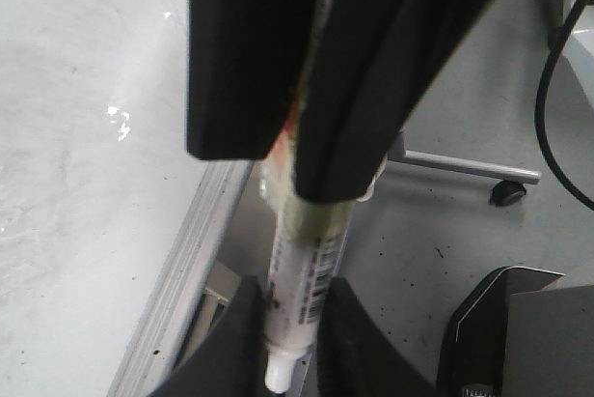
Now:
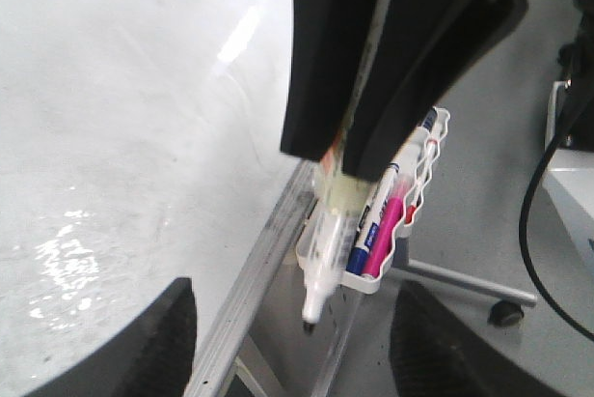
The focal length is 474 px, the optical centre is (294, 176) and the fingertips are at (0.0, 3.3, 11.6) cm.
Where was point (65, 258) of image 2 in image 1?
out of view
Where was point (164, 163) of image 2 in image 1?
[58, 76]
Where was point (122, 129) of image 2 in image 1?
out of view
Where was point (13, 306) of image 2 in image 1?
out of view
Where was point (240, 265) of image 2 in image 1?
[187, 200]
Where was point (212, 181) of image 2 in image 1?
[135, 93]
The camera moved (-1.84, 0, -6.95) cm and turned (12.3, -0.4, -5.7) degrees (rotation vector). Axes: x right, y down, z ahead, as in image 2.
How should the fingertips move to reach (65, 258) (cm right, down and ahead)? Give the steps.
Match in image 1: out of view, so can't triangulate
Depth ≈ 23.1 cm
Right of the camera = (x - centre x) · depth / focal length = (65 - 294) · 23.1 / 474 = -11.2 cm
Down from the camera = (y - centre y) · depth / focal length = (258 - 176) · 23.1 / 474 = 4.0 cm
Offset = (right, down, depth) - fingertips = (-11.2, 4.0, 23.1) - (0.0, 3.3, 11.6) = (-11.2, 0.7, 11.5) cm
Would closing now pinch that exact spot? no
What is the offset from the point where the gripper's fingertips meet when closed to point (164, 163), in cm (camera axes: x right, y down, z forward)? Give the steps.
Match in image 1: (58, 76)
Lens distortion: small
Without the rotation = (58, 76) rotated by (-12.3, 0.4, 5.7) degrees = (74, 157)
Disparity in x = 74 - 164 = -90 px
Pixels from centre = 74 - 294 = -220 px
Depth = (focal length · move right - pixels from centre · move ahead) / disparity = (474 · (-1.84) - (-220) · (-6.95)) / (-90) = (-872.16 - 1529) / (-90) = -2401.16 / (-90) = 26.7 cm
Right of the camera = (x - centre x) · depth / focal length = (164 - 294) · 26.7 / 474 = -7.3 cm
Down from the camera = (y - centre y) · depth / focal length = (163 - 176) · 26.7 / 474 = -0.7 cm
Offset = (right, down, depth) - fingertips = (-7.3, -0.7, 26.7) - (0.0, 3.3, 11.6) = (-7.3, -4.0, 15.1) cm
Would closing now pinch that exact spot? no
